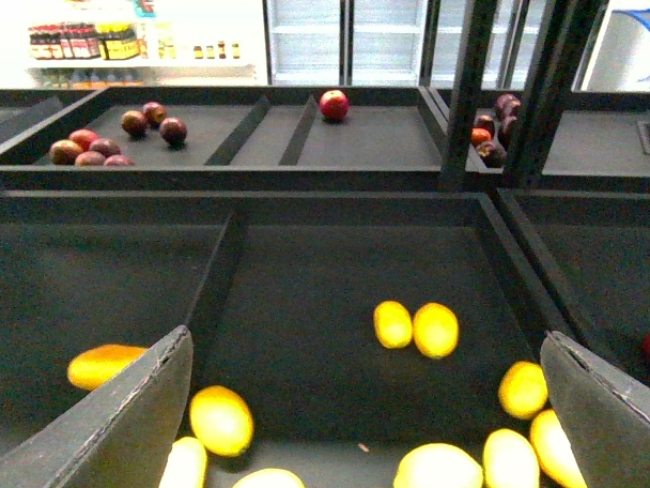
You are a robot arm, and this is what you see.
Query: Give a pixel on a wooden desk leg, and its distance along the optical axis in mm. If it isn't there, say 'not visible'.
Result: not visible
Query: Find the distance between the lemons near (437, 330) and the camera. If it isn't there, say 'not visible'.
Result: Its depth is about 611 mm.
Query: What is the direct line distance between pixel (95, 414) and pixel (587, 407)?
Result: It comes to 92 mm.
